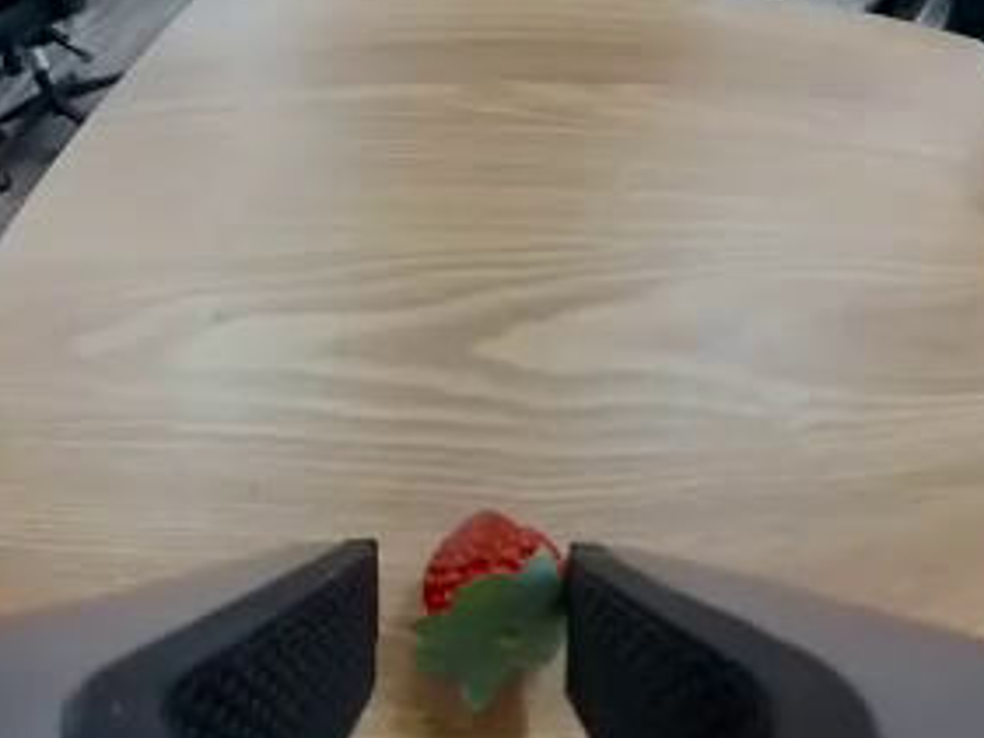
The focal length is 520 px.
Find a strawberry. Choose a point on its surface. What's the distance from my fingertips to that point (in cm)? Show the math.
Where the fingertips would meet: pixel (445, 543), depth ≈ 10.7 cm
Strawberry: pixel (484, 547), depth ≈ 9.8 cm
Ahead = object depth - fingertip depth = 9.8 - 10.7 = -0.9 cm
Right of the fingertips ≈ 0.8 cm
Down from the fingertips ≈ -0.3 cm
Straight-line distance = √(ahead² + right² + down²) = √((-0.9)² + 0.8² + (-0.3)²) = 1.2 cm
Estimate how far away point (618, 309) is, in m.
0.181
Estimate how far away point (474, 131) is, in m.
0.248
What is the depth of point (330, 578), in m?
0.065
